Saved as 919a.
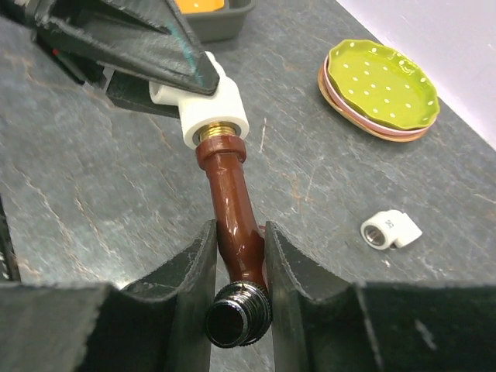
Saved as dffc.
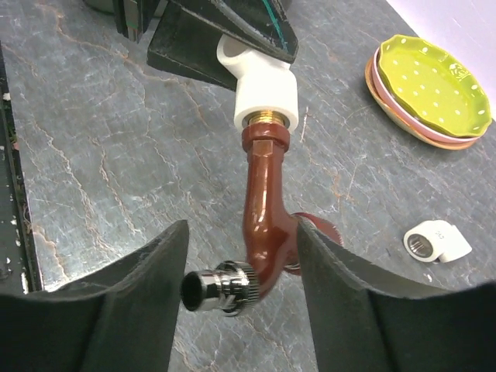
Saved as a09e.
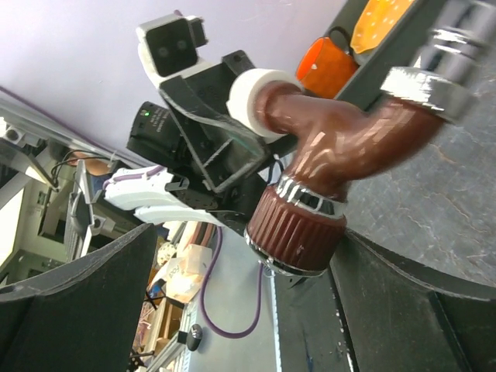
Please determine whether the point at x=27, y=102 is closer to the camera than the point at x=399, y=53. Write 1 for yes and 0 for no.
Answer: 0
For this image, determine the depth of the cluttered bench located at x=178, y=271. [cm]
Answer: 80.8
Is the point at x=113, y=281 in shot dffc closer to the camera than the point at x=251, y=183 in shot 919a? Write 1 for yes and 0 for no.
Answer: 1
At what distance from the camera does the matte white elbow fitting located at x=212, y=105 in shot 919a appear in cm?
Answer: 15.9
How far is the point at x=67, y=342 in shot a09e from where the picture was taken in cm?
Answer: 7.5
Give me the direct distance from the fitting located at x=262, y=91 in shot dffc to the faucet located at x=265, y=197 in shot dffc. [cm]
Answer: 5.8
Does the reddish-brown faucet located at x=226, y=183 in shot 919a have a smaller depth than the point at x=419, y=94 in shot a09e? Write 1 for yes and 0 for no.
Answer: 0
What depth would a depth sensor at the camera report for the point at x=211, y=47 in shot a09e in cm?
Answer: 63.7
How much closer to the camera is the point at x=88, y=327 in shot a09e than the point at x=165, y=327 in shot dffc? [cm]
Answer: 2.2
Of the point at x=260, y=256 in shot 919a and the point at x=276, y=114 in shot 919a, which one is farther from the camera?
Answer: point at x=276, y=114 in shot 919a
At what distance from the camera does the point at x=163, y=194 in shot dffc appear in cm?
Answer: 29.1
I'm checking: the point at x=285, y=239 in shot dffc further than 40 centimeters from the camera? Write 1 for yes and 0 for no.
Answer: 0
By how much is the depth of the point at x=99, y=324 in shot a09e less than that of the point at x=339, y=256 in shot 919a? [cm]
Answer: 26.2
